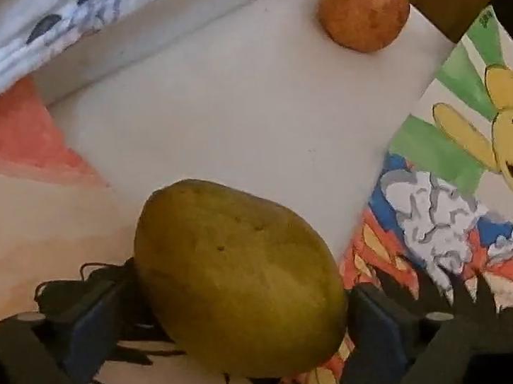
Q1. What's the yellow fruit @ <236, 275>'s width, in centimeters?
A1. 5.9 cm

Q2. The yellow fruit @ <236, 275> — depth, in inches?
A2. 4.9 in

